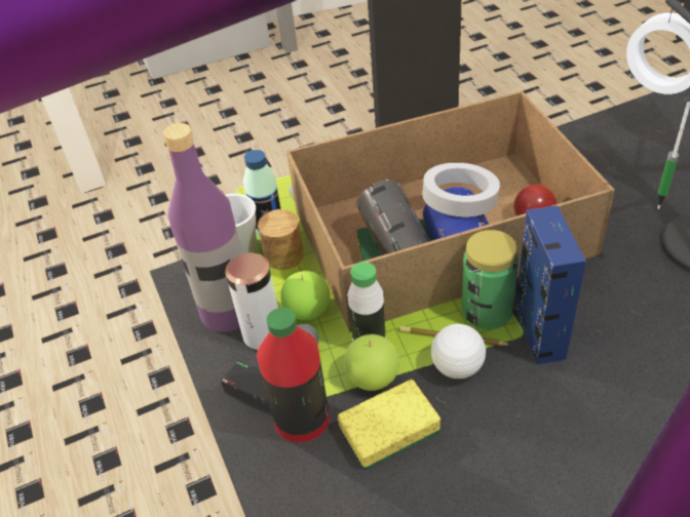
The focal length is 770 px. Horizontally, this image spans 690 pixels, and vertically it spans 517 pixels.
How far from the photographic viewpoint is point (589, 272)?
41.74 inches

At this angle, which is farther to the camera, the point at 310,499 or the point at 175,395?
the point at 175,395

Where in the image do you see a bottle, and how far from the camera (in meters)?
[293,379], 0.818 meters

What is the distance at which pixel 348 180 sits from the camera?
1180mm

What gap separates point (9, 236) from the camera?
260.0 cm

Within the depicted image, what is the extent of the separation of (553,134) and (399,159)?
23.5 cm

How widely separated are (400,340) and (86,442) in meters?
1.29

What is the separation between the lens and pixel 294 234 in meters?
1.08

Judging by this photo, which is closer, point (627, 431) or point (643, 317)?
point (627, 431)

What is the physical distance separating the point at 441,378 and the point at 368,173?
37.3 cm

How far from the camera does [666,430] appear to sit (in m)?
0.40

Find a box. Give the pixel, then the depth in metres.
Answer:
(246, 385), 0.942 metres

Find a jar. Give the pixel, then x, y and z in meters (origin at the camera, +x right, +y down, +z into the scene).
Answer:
(489,279), at (0.176, 0.026, 0.927)

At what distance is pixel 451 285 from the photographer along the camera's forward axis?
102.0 cm

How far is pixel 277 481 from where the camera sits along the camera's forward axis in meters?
0.87

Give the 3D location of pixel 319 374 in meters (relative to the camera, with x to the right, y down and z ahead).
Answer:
(-0.028, 0.129, 0.851)

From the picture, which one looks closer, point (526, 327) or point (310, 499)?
point (310, 499)

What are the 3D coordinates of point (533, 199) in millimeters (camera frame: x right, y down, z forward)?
(270, -85, 1085)

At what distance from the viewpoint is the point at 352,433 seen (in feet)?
2.87

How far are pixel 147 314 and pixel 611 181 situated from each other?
1523mm
